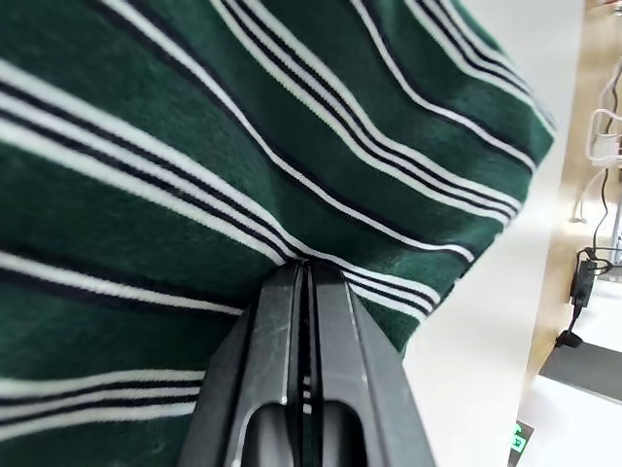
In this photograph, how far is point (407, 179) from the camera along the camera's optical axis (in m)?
0.10

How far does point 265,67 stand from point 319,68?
0.048ft

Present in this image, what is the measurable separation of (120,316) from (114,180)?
0.103 feet

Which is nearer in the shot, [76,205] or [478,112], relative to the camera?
[76,205]

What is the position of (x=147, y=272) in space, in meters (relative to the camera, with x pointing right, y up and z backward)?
(-0.039, -0.005, -0.071)

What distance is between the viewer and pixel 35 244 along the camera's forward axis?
6.0 centimetres

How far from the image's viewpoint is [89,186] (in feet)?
0.21

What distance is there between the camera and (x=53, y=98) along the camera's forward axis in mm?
58

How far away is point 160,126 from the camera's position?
6.6 centimetres

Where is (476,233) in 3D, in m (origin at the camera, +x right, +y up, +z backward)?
(0.063, 0.007, -0.112)

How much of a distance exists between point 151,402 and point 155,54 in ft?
0.27

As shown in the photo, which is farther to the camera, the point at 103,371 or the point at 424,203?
the point at 424,203

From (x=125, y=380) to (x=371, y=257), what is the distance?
0.08 metres

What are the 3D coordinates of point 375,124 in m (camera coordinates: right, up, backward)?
(0.020, 0.039, -0.092)

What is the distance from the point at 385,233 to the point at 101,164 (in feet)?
0.27

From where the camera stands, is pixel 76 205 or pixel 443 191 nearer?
pixel 76 205

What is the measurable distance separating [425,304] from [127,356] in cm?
9.5

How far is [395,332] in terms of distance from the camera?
0.354 feet

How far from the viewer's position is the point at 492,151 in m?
0.11

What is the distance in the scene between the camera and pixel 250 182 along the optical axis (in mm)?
80

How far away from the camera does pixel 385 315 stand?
0.345 ft
